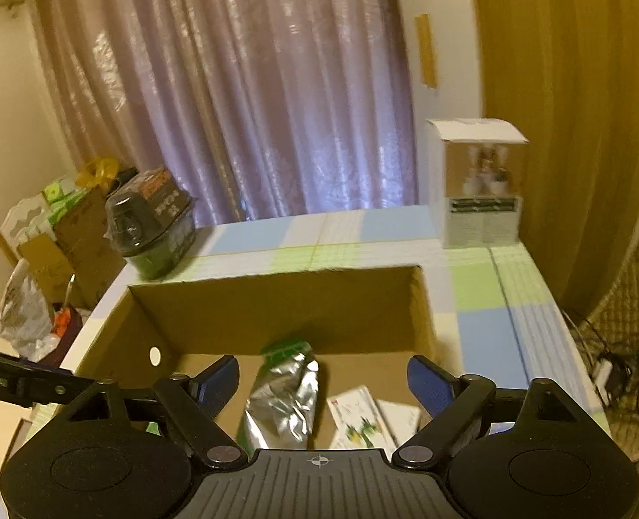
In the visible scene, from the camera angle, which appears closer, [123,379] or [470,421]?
[470,421]

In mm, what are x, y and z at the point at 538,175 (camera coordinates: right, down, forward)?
(445, -178, 535)

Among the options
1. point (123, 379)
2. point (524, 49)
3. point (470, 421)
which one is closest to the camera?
point (470, 421)

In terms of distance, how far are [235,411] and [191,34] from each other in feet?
4.510

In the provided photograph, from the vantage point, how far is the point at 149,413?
7.2cm

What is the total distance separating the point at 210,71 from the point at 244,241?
0.955m

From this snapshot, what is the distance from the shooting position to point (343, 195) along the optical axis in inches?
58.50

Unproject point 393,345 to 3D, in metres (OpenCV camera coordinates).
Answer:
(0.083, 0.095, 0.344)

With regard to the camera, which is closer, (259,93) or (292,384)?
(292,384)

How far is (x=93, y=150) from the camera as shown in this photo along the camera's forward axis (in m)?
1.383

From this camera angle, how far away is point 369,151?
134.9 cm

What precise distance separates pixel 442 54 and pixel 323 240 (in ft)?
1.809

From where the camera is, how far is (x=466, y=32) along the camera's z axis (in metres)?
0.439

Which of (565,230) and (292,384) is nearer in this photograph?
(292,384)

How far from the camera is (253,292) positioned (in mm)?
321

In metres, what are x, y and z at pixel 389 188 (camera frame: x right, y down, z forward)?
(0.322, -0.329, 1.458)

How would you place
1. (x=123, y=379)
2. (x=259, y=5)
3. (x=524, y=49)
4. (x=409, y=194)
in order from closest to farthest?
(x=123, y=379)
(x=524, y=49)
(x=259, y=5)
(x=409, y=194)

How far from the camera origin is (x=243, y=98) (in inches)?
47.79

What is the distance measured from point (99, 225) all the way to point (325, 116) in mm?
1040

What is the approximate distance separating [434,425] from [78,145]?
2.008 meters

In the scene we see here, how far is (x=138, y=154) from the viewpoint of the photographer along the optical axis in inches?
53.86

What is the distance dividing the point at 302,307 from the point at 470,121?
382mm

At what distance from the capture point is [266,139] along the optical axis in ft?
4.344
